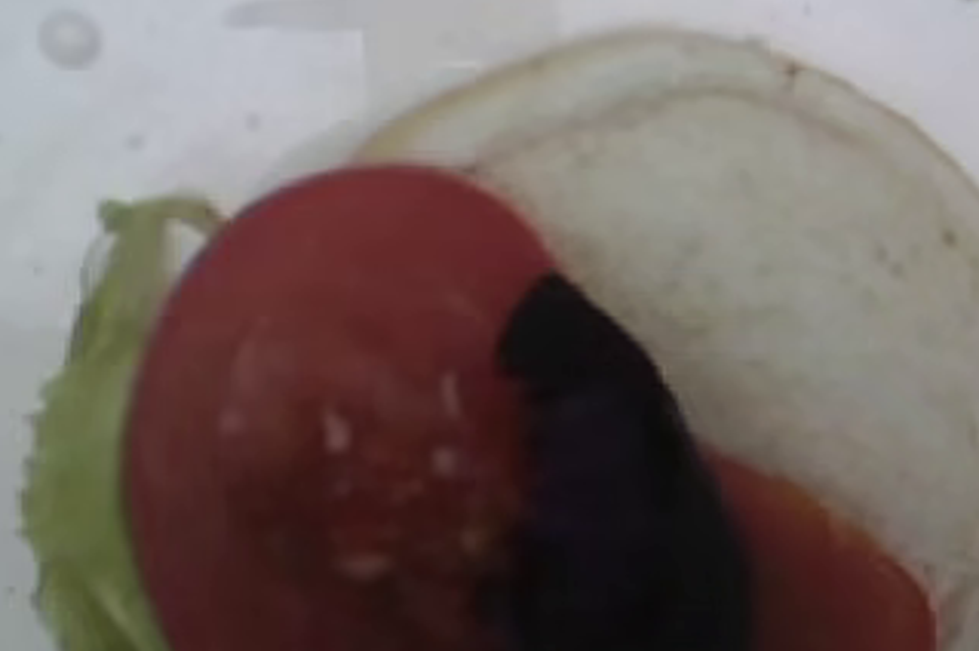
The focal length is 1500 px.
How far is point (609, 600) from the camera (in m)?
0.138
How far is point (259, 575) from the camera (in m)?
0.142
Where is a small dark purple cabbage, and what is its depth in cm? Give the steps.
Location: (627, 569)
Endpoints: (493, 612), (725, 508)
Span in the image = √((725 - 493)² + (612 - 508)²) = 254 px
Physical span ≈ 2.5 cm
Distance from the camera = focal length × physical span / span in the image = 1500 × 2.5 / 254 = 14.8 cm
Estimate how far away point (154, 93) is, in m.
0.158
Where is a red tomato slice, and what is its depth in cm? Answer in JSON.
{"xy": [323, 480], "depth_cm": 14.3}
